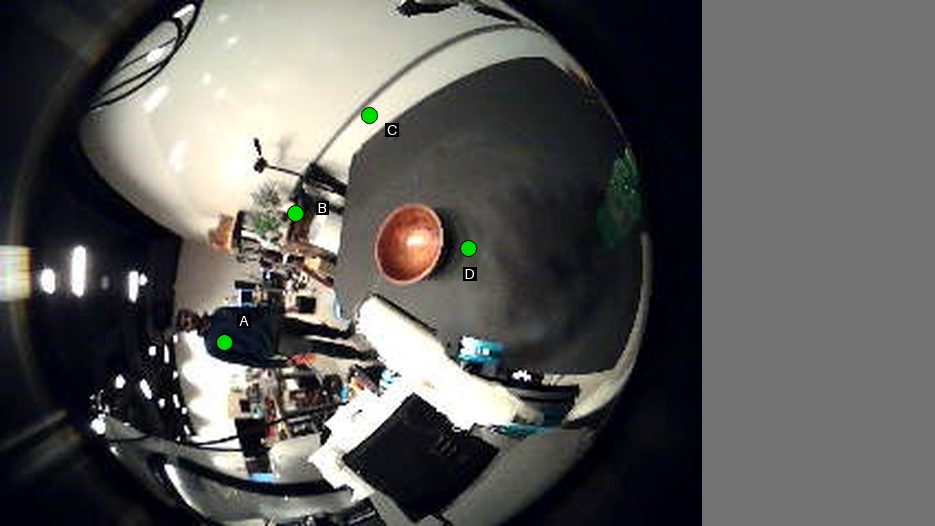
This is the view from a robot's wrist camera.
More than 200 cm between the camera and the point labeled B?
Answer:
no
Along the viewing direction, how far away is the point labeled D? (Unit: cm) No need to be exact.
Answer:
33
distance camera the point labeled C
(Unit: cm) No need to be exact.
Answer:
67
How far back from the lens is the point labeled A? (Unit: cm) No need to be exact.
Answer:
107
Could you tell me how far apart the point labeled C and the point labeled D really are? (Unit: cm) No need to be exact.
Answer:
79
